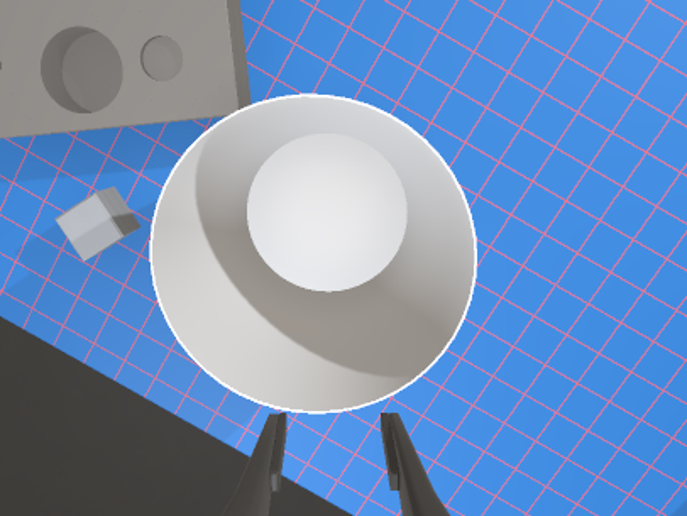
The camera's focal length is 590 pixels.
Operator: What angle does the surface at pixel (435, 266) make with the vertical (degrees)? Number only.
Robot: 10
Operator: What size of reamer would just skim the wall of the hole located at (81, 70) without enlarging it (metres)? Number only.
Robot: 0.052
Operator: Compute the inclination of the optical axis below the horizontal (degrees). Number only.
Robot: 76
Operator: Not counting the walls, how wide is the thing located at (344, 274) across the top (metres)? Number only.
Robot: 0.151
